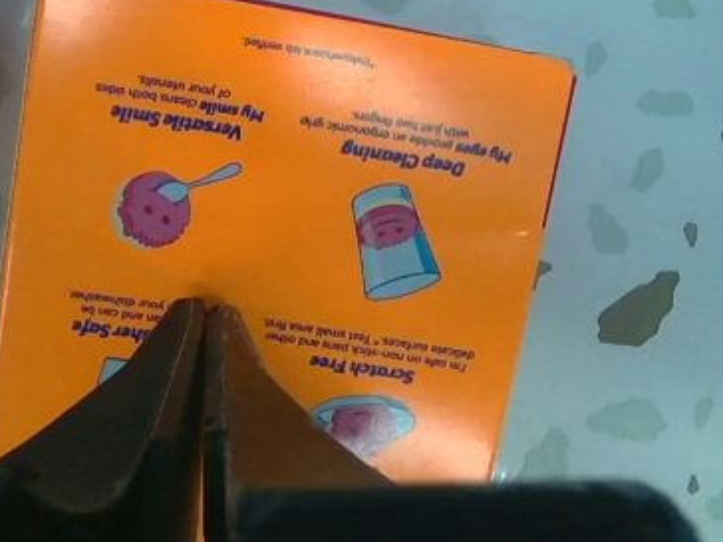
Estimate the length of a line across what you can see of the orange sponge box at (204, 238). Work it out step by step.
Physical span ≈ 10.1 cm
Edges: (11, 212), (531, 282)
Span in pixels = √((531 - 11)² + (282 - 212)²) = 525 px
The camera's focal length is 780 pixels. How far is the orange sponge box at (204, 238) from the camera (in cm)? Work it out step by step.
Depth = focal length · physical span / span in pixels = 780 · 10.1 / 525 = 15.0 cm
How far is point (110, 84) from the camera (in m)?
0.144
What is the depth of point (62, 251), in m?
0.146
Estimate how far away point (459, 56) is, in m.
0.146
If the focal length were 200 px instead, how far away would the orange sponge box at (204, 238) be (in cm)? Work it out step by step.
Depth = focal length · physical span / span in pixels = 200 · 10.1 / 525 = 3.8 cm
